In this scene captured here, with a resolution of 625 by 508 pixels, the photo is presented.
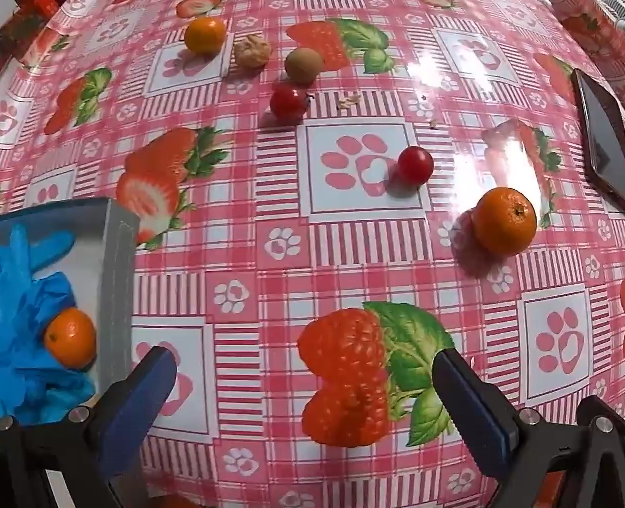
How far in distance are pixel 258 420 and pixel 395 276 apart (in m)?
0.110

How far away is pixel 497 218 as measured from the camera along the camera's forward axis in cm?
14.4

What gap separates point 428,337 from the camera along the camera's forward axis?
0.514 feet

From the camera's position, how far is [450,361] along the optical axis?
0.095m

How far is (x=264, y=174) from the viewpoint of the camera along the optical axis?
183mm

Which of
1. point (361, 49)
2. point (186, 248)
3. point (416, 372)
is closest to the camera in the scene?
point (416, 372)

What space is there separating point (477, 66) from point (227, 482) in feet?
1.187

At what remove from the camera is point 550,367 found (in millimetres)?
147

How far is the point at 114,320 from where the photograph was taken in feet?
0.471

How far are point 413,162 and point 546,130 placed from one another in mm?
154

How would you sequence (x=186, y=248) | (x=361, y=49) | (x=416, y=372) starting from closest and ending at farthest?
(x=416, y=372), (x=186, y=248), (x=361, y=49)

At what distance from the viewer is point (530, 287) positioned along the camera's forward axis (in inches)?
6.33

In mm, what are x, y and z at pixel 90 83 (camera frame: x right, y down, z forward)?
(-224, -178, 218)

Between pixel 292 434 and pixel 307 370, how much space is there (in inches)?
1.47

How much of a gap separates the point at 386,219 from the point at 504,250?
71 millimetres

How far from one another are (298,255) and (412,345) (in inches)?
3.16

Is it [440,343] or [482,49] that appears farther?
[482,49]

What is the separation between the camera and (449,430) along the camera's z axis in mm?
143

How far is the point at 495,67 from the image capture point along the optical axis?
0.205 meters

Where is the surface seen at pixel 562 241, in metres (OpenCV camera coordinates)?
(0.179, -0.011, 0.167)

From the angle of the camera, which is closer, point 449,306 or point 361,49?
point 449,306

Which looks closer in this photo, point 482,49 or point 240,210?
point 240,210

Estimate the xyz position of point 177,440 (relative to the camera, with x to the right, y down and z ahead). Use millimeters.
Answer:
(-79, 110, 145)
